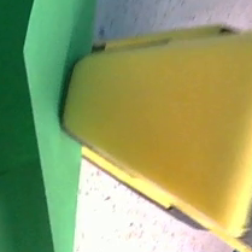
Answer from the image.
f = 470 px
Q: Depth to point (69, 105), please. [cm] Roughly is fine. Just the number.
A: 10
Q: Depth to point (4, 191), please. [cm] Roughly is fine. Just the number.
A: 11
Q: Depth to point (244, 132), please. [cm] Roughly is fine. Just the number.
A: 8
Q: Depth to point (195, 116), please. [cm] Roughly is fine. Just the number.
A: 9
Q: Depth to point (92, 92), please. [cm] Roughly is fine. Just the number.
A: 9
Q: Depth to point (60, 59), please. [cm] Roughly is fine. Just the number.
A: 9
